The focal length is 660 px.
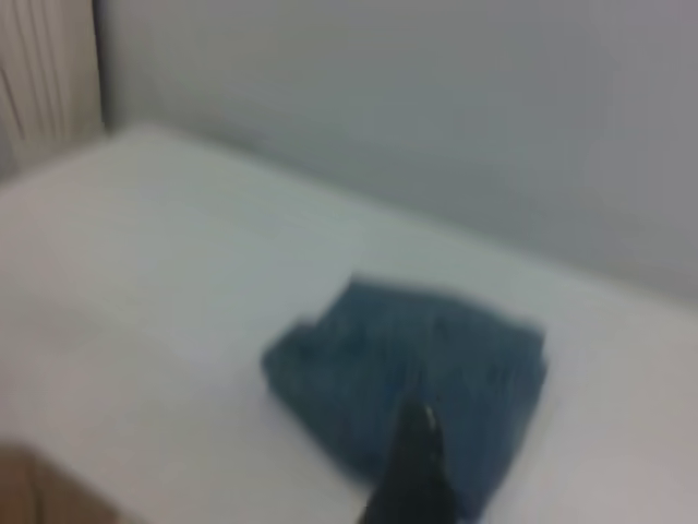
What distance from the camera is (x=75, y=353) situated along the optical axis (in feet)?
2.230

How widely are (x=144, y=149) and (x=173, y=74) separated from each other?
0.581ft

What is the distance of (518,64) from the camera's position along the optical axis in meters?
0.840

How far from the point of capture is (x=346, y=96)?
1002mm

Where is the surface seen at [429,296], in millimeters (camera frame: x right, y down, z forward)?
(96, 32, 744)

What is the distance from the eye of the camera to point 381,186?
1.070m

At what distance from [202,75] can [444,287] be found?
0.605 meters

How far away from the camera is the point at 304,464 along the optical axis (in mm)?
584

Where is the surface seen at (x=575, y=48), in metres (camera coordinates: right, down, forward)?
(0.275, -0.261, 0.793)

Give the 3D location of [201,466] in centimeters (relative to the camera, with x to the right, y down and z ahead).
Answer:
(-12.4, 17.4, 58.3)

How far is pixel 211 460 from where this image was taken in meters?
0.588

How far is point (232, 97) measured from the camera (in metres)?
1.124

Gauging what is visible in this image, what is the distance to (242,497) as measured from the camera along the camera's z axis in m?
0.563

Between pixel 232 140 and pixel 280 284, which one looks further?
pixel 232 140

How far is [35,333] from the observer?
70.3cm

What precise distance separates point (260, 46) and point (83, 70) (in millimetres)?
361

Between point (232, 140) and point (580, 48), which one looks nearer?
point (580, 48)

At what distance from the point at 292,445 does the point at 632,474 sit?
0.995 ft

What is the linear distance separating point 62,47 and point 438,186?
2.168 ft

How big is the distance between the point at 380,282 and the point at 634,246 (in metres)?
0.373
